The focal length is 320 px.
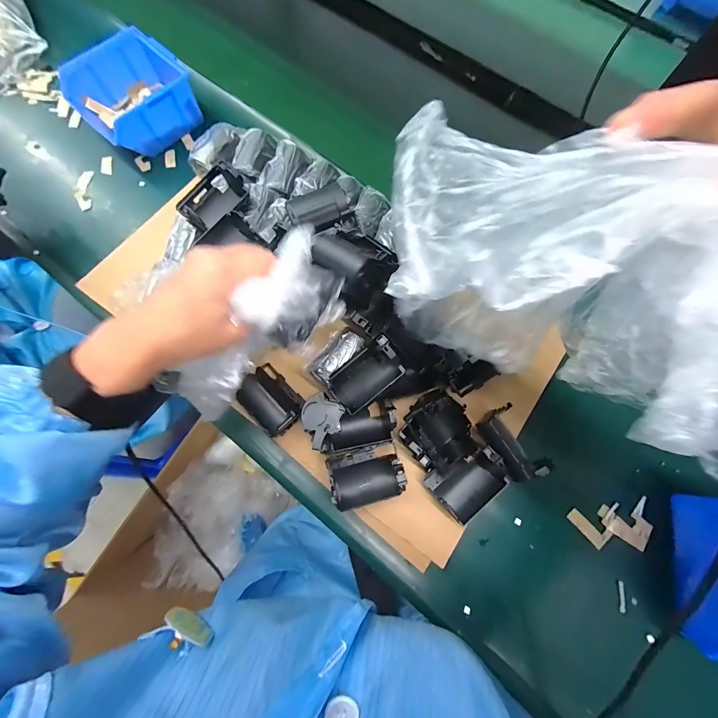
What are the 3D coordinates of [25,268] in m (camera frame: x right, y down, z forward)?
(-0.574, -0.156, 0.546)

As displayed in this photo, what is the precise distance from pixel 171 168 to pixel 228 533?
845 mm

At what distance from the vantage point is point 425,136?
0.499 ft

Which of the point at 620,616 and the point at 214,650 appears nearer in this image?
the point at 214,650

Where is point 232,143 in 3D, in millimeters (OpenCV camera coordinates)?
(-156, -266, 393)

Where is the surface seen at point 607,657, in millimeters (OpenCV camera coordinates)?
(238, 287, 305)

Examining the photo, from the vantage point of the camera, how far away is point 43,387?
0.200 m

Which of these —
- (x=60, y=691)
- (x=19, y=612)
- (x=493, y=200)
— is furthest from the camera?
(x=19, y=612)

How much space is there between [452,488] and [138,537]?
0.852 m

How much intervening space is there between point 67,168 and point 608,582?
2.726ft

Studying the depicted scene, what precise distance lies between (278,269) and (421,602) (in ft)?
1.087

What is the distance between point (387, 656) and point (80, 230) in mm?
576

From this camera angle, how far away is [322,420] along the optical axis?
28.7cm

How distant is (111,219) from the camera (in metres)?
0.430

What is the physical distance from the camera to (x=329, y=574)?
1.241 ft

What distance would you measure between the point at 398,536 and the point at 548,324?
247 millimetres

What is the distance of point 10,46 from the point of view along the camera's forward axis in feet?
1.531

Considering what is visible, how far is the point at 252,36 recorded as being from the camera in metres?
0.862

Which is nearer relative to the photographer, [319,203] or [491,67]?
[319,203]

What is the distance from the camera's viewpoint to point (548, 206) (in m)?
0.121

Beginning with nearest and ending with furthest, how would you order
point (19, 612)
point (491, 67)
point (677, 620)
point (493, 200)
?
point (493, 200)
point (19, 612)
point (677, 620)
point (491, 67)

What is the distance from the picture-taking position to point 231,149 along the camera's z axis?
0.392 metres

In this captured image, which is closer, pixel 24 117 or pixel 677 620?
pixel 677 620
